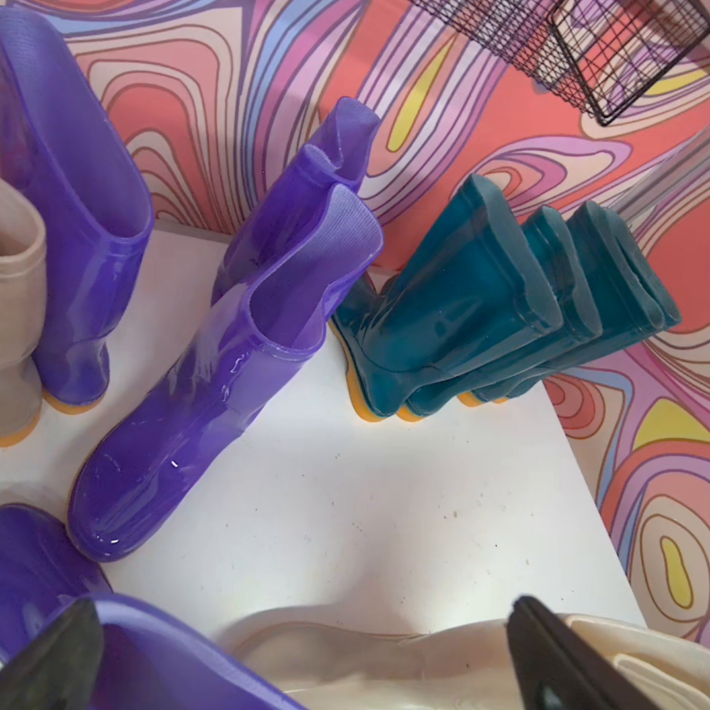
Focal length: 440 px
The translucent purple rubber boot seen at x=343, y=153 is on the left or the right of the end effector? Right.
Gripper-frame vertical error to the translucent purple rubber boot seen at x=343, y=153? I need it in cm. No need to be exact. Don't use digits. Up by seven centimetres.
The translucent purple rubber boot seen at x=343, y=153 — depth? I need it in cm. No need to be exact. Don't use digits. Thirty-seven centimetres.
